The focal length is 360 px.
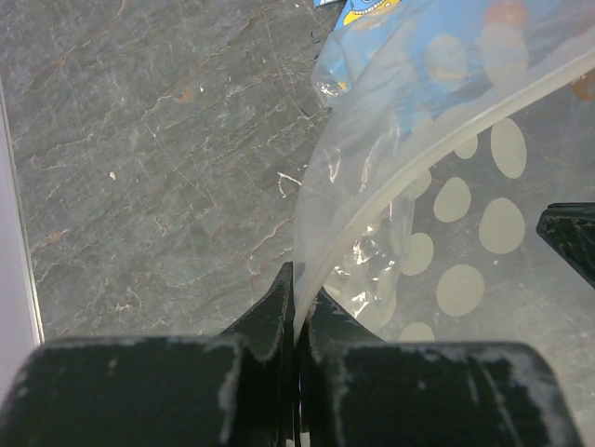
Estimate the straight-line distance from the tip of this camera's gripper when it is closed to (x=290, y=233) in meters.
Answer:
0.20

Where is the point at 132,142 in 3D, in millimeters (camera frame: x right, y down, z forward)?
(-189, -89, 398)

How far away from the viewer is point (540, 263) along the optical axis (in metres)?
0.29

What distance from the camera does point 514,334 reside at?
0.963ft

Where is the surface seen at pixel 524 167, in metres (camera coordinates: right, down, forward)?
(0.177, -0.045, 0.288)

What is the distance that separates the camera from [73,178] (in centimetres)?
42.4

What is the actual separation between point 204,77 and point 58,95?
200mm

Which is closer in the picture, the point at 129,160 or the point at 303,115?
the point at 303,115

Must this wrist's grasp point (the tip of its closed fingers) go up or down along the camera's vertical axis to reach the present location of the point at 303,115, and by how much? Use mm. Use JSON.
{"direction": "up", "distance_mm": 119}

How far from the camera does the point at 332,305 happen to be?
0.323 feet

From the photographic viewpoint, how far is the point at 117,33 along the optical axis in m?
0.40

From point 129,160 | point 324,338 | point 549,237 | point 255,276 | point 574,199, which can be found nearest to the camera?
point 324,338

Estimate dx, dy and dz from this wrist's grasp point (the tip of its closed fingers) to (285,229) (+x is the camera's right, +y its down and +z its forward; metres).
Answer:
(-0.014, -0.013, 0.200)

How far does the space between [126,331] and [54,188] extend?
0.19m

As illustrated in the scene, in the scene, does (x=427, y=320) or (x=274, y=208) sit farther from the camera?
(x=274, y=208)

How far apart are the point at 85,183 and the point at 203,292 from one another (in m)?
0.20

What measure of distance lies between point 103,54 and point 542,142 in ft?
1.48

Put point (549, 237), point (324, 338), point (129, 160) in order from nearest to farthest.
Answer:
point (324, 338) < point (549, 237) < point (129, 160)

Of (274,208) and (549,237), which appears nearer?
(549,237)

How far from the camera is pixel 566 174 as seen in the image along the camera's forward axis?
28.0 centimetres

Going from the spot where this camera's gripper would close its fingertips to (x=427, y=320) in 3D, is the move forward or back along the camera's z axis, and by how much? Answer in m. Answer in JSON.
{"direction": "forward", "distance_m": 0.164}

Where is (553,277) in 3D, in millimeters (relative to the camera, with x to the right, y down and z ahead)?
(198, 43, 284)

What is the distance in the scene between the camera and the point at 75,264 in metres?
0.43

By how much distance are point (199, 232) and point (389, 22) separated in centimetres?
26.5

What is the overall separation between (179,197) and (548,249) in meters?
0.34

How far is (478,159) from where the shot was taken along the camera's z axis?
0.30 meters

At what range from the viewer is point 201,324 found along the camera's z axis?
379mm
